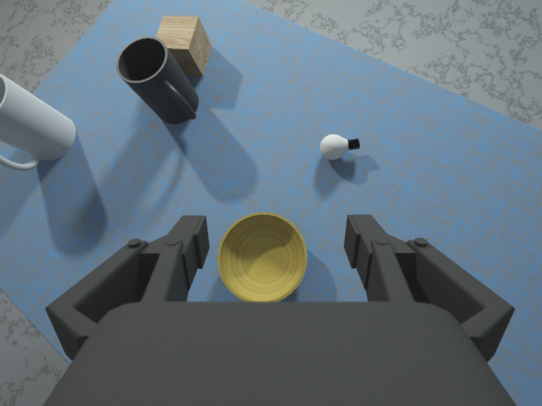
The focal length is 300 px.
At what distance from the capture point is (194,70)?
0.455 metres

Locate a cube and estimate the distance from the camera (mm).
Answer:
[186,42], 415 mm

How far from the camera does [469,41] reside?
4.326ft

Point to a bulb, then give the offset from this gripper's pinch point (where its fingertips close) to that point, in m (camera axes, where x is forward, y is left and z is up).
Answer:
[337, 146], offset (0.221, -0.079, 0.083)

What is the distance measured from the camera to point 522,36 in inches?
50.57

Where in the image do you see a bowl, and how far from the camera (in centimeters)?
(262, 258), 37.3 centimeters

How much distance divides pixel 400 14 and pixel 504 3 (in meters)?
0.434

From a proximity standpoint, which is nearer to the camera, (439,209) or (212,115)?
(439,209)

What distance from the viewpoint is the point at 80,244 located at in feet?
1.391

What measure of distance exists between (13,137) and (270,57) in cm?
37.2

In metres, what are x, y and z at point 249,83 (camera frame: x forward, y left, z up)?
(0.448, 0.032, 0.178)

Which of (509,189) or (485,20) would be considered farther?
(485,20)

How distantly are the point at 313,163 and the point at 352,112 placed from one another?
8.9cm

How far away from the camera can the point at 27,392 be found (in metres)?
1.232

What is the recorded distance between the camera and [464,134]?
377 mm

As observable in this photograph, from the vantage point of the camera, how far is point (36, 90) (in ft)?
1.687

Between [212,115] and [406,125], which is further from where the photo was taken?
[212,115]

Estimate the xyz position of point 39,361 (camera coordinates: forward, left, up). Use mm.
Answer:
(1257, 966, -662)

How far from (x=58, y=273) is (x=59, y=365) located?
3.781 ft

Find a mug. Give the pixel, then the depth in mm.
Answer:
(155, 87), 371 mm

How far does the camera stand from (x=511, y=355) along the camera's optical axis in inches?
12.20
